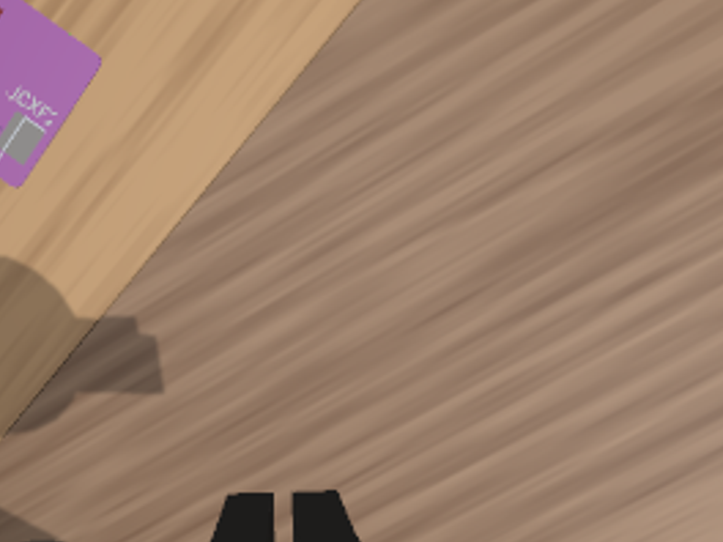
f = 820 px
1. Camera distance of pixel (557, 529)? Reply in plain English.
275 millimetres from the camera.
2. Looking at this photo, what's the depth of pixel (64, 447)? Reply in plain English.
Roughly 277 millimetres from the viewpoint.
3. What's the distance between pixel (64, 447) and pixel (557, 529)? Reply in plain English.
Just about 170 millimetres.
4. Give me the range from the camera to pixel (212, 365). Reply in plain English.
Close to 276 millimetres.
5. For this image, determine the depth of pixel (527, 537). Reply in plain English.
It's roughly 275 millimetres from the lens.
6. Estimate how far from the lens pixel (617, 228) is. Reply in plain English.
It's about 273 millimetres away.
